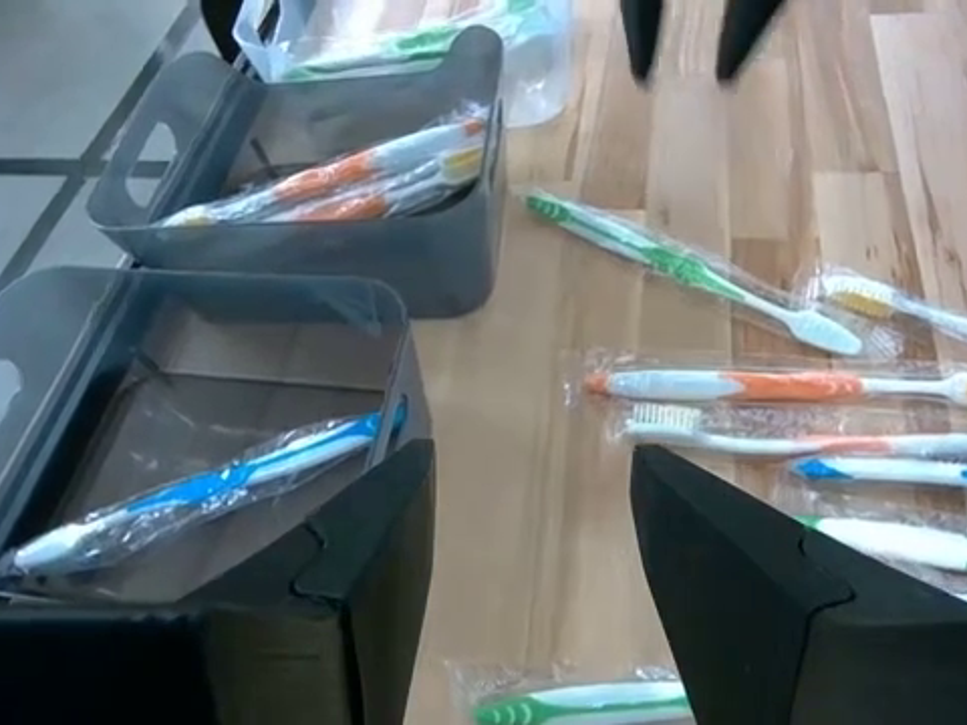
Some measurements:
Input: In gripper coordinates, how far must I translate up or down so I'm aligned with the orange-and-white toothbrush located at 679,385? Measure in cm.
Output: 5.5 down
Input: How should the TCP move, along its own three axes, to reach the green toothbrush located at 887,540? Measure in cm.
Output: 14.3 right / 9.1 down / 11.5 forward
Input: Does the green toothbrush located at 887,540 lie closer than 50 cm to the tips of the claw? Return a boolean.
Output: true
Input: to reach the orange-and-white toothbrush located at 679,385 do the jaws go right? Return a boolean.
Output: true
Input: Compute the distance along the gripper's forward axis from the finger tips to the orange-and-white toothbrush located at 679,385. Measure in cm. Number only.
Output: 18.5
